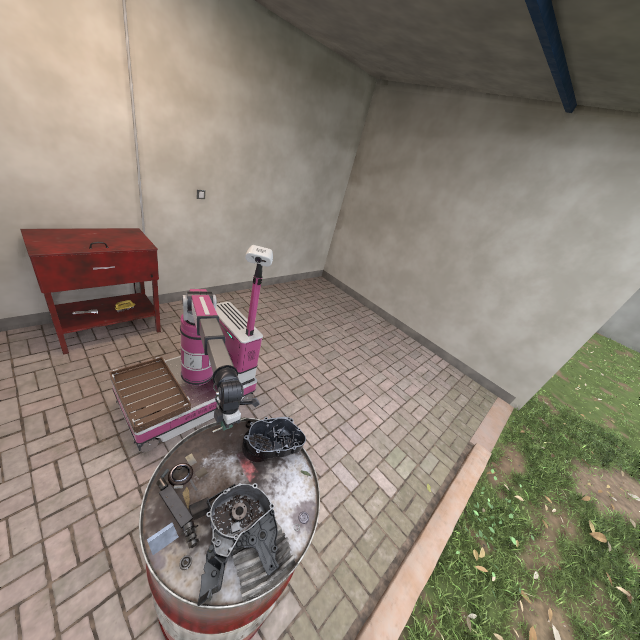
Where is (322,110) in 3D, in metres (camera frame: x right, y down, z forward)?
(0.028, -2.369, 3.147)

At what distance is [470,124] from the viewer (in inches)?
112.54

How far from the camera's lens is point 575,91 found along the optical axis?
2.083 meters

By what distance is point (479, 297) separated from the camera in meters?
3.168

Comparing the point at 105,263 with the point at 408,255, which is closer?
the point at 105,263

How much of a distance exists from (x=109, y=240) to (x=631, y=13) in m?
3.218

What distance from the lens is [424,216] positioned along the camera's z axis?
3390mm

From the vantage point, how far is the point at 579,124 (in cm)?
233.3

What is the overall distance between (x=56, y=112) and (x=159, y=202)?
0.812 metres

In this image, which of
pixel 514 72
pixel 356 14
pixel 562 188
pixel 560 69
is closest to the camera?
pixel 560 69

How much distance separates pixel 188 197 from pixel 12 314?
1.735 metres

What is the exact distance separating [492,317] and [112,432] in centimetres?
363.6

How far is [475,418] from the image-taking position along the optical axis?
112.83 inches

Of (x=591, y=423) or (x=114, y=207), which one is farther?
(x=591, y=423)

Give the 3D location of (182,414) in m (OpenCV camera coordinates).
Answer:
(-0.901, 0.619, 1.824)

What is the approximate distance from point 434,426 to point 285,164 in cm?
321.5

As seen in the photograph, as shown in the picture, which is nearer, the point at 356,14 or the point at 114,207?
the point at 356,14

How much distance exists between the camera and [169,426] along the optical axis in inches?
70.91

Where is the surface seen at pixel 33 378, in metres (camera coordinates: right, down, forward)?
(-2.086, 0.426, 2.026)

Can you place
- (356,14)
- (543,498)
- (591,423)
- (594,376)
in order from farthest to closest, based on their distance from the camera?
(594,376)
(591,423)
(543,498)
(356,14)

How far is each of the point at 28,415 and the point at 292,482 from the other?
1.955 metres

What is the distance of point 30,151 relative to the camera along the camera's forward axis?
6.130 ft

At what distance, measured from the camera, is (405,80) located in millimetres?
3114
